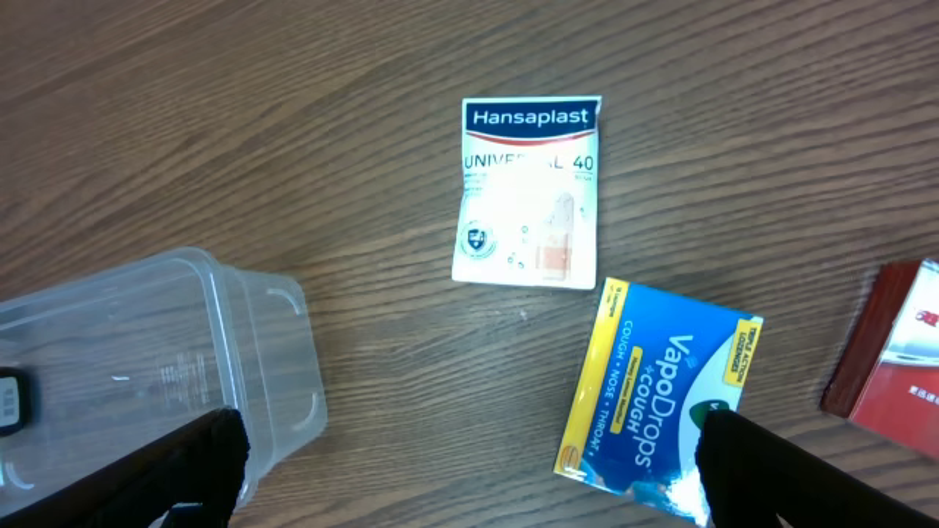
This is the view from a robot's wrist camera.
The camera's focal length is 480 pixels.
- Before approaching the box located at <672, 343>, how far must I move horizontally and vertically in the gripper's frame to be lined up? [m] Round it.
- right by 0.11 m, down by 0.07 m
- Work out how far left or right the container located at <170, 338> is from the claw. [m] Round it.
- left by 0.22 m
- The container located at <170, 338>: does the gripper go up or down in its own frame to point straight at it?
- down
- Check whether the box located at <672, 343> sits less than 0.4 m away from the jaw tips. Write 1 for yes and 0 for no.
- 1
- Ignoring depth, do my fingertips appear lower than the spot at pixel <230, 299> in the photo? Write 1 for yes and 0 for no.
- 1
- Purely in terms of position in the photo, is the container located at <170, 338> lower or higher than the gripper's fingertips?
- higher
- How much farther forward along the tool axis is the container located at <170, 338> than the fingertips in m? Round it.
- about 0.22 m
